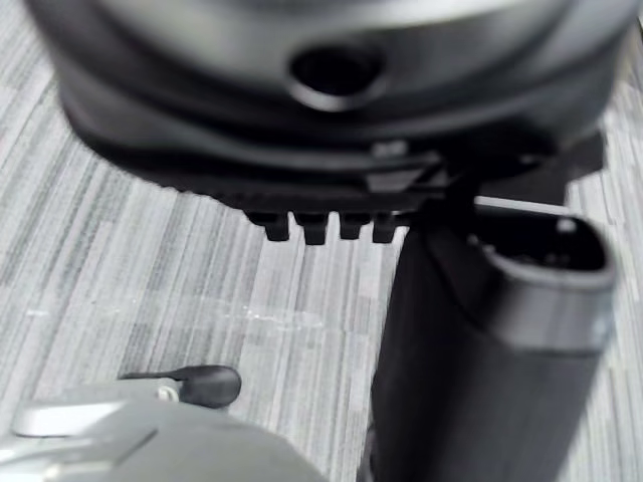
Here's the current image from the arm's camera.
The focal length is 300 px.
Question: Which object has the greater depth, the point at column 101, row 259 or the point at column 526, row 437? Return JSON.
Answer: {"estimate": "point at column 101, row 259"}

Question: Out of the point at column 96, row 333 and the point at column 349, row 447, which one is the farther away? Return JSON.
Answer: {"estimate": "point at column 349, row 447"}

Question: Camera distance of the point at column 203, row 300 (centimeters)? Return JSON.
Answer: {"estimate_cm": 56.4}

